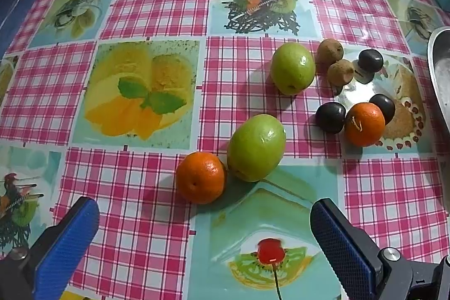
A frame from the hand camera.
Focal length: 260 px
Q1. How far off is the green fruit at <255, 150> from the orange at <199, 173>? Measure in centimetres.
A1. Around 4.0 centimetres.

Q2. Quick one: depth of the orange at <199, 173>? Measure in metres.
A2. Maybe 0.168 metres.

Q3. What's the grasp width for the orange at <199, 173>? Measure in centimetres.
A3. Just about 3.4 centimetres.

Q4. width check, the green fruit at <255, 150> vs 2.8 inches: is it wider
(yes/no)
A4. No

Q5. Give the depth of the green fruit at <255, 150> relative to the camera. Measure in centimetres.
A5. Estimated at 16.7 centimetres.

